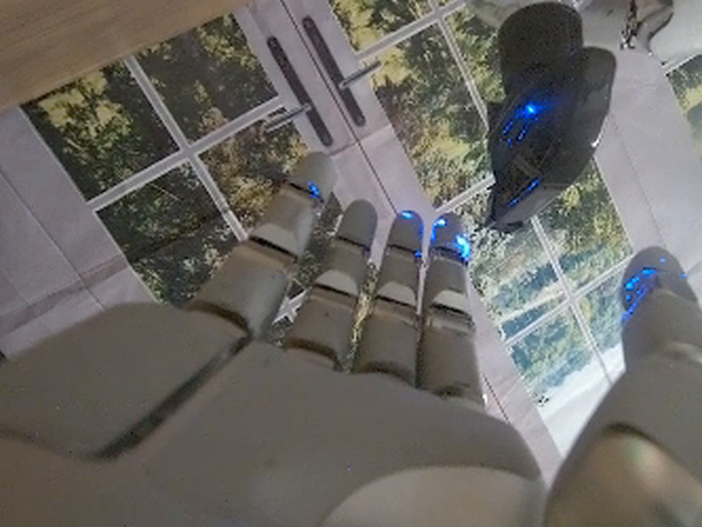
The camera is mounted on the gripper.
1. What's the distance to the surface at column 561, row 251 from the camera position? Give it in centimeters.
approximately 60.5 cm
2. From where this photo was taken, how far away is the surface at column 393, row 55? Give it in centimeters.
approximately 57.2 cm
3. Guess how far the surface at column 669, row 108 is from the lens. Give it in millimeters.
approximately 582 mm
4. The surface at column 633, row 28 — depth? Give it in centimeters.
approximately 18.6 cm
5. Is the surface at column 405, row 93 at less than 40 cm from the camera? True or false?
false
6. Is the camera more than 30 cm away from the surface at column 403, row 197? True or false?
true
